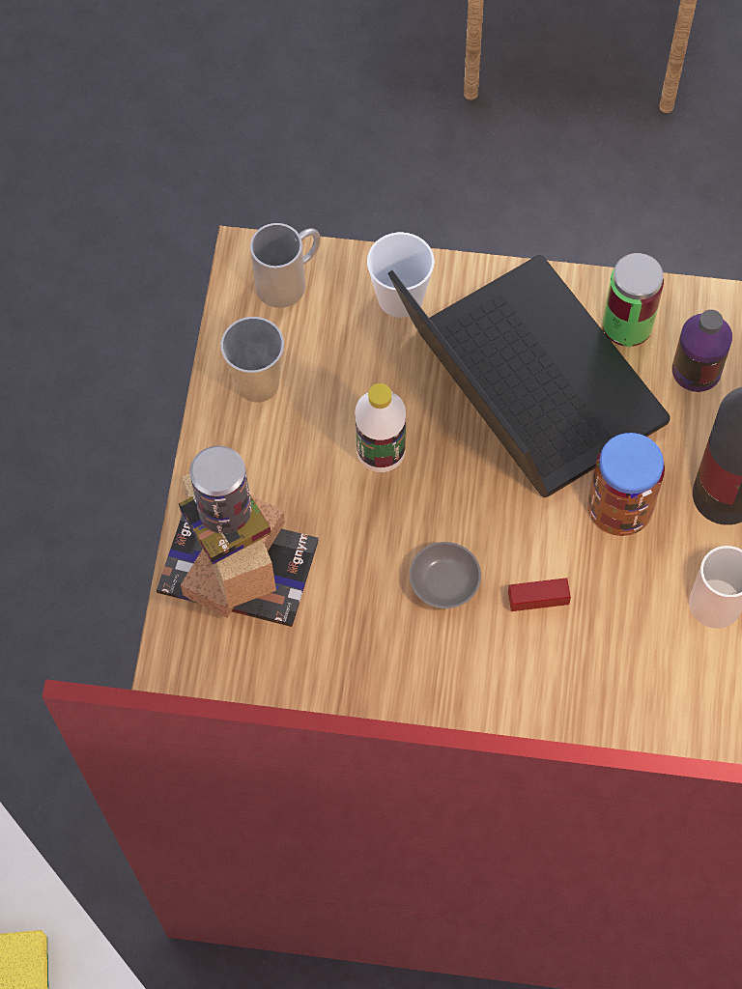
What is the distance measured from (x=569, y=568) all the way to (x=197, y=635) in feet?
1.624

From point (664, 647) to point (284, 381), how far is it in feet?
2.072

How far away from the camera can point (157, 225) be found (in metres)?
3.744

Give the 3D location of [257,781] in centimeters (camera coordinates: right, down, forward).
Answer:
(-13.0, 32.9, 226.3)

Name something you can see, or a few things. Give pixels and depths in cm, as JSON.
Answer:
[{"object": "block", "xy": [539, 594], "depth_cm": 255.8}, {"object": "can", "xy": [220, 489], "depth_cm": 233.5}]

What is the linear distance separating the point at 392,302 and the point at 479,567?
397 mm

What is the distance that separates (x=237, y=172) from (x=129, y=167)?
20.7cm

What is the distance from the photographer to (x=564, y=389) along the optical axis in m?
2.695

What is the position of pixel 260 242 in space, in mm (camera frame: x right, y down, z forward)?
(-152, -346, 2719)

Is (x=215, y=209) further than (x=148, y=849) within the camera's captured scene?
Yes

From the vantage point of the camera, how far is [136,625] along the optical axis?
3.415 m

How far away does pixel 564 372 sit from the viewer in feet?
8.882

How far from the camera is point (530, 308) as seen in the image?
9.018 ft

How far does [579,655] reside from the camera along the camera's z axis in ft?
8.375

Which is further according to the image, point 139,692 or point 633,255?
point 633,255

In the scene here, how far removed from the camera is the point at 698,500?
2617 mm

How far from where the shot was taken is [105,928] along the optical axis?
3.202 meters
